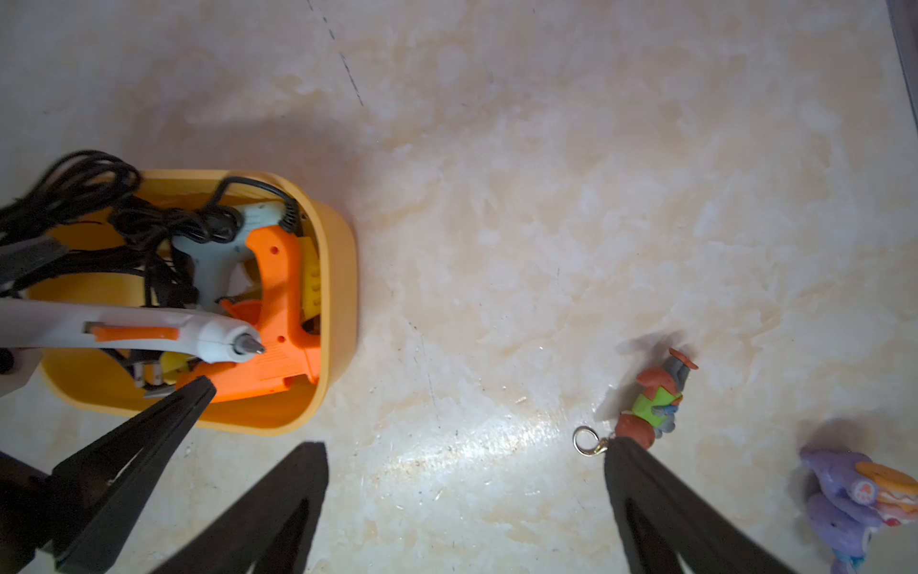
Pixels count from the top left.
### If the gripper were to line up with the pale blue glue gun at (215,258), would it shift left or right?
Left.

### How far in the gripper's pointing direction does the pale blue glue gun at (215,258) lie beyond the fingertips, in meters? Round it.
0.17 m.

